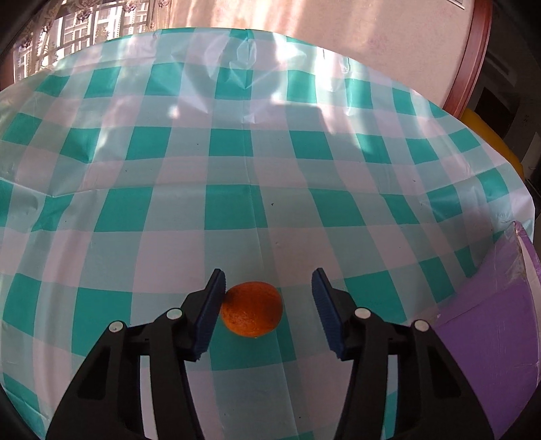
1. Guess how far pixel [204, 107] is from the lens. No need to be exact.
26 centimetres.
2. From the camera's point of view, how much farther is the green-and-white checked tablecloth @ [237, 169] than the orange mandarin @ [252, 310]? No need to be exact.
13 centimetres.
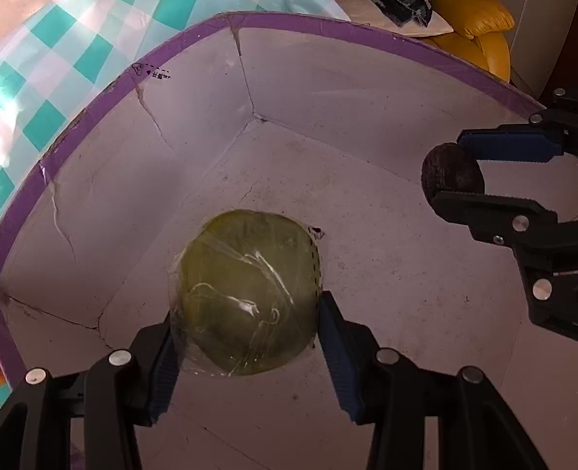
3. Guess how far the purple-rimmed cardboard box @ [178, 47] is from the lens. No need to be exact.
16 centimetres.
4. From the camera's point of view, how much farther is pixel [252, 446] than the plastic-wrapped green cabbage @ [247, 290]? No need to be exact.
6 centimetres.
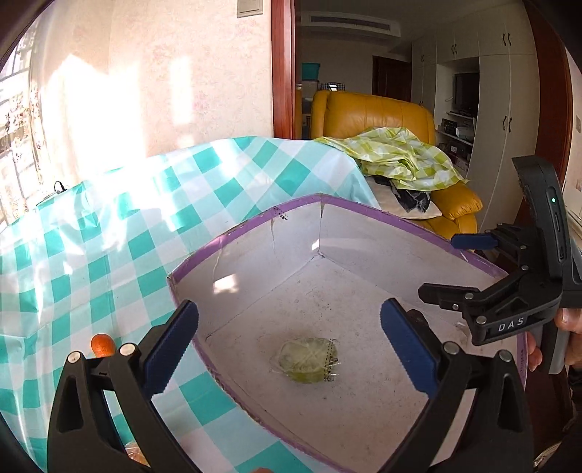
5. Guess how far pixel [227, 240] is from the lens. No need to be exact.
24 centimetres.
6. From the camera's point of view, how much farther is pixel [440, 110] than pixel [119, 293]? No need to be exact.
179 centimetres.
